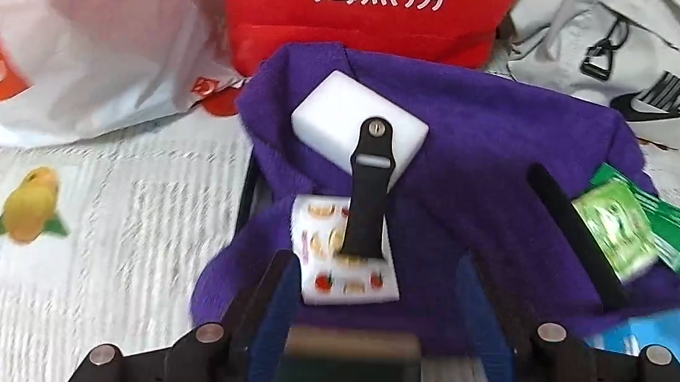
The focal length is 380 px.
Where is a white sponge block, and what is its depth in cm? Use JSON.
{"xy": [350, 117], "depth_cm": 25.0}
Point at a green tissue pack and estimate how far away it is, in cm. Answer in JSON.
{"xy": [616, 229], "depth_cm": 24.7}
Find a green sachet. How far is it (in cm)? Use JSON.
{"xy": [677, 229], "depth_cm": 24.4}
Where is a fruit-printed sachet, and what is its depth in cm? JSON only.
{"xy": [337, 266], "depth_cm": 21.7}
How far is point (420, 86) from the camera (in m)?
0.305
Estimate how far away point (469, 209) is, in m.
0.267
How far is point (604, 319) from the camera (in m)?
0.201
